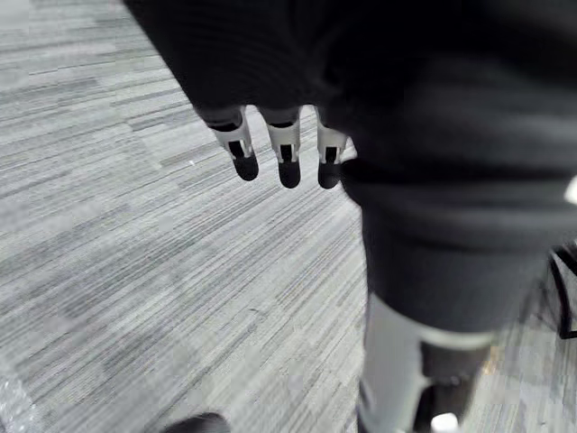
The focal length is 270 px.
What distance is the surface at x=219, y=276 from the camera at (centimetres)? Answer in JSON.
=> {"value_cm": 51.8}
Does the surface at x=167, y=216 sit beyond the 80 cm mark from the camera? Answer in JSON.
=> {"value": false}
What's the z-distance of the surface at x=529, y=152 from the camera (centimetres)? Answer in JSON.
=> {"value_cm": 5.0}
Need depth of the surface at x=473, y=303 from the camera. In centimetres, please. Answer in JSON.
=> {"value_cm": 6.4}
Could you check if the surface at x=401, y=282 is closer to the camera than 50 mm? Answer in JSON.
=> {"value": false}
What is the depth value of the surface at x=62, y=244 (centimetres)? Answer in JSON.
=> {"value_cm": 44.3}
